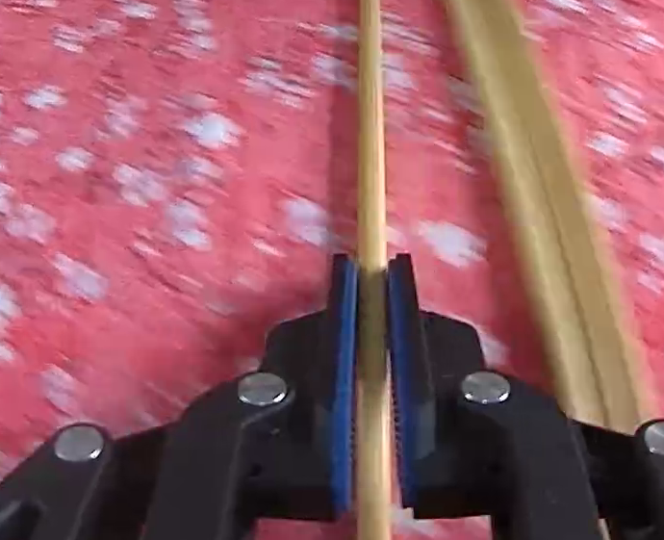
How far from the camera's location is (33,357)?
124 mm

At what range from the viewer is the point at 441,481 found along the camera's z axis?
0.236 ft

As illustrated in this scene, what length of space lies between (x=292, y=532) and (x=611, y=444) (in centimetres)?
6.4

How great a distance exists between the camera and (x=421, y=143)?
148 millimetres

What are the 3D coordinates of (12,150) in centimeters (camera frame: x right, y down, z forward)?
(-9.1, -2.9, 14.8)

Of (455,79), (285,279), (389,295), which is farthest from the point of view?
(455,79)

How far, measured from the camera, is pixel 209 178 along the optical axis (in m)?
0.14

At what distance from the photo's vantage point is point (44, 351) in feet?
0.41

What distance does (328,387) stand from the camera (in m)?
0.08

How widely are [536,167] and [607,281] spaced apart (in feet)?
0.12

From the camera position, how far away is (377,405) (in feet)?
0.39

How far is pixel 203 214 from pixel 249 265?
0.058 ft

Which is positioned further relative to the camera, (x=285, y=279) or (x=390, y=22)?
(x=390, y=22)

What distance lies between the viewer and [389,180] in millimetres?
144

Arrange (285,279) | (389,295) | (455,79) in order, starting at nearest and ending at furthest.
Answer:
(389,295) → (285,279) → (455,79)

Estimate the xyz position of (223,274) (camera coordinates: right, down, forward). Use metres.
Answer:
(-0.025, 0.002, 0.134)

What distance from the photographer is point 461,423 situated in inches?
3.09

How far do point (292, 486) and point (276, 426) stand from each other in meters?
0.01

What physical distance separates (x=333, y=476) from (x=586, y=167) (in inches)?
4.37

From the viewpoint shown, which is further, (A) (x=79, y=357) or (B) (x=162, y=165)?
(B) (x=162, y=165)

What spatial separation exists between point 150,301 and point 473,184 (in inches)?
3.24

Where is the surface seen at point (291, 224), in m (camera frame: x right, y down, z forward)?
(-0.010, -0.011, 0.139)

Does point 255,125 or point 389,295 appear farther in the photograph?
point 255,125
